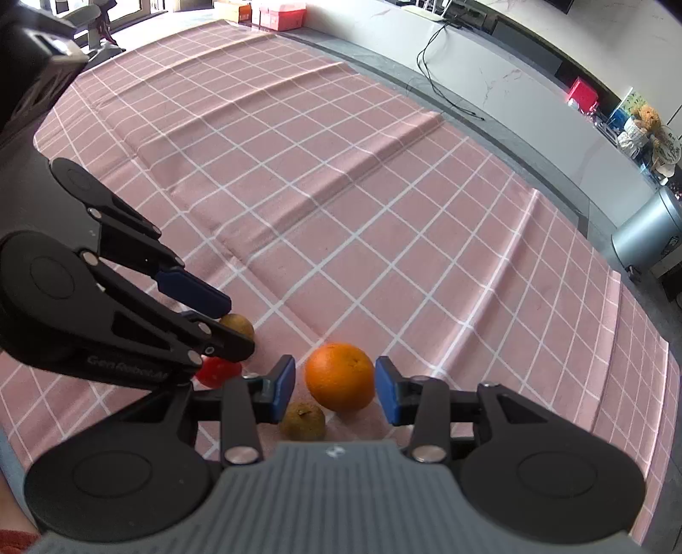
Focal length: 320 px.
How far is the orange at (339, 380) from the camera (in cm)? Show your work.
True size ≈ 4.0 cm
Opposite edges: (339, 343), (339, 411)
Size in pixels = 411 − 343 = 68 px
Depth = focal length × true size ÷ size in pixels = 320 × 4.0 ÷ 68 = 18.8 cm
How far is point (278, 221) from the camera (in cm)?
24.9
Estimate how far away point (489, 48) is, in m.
1.014
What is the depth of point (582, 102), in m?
0.938
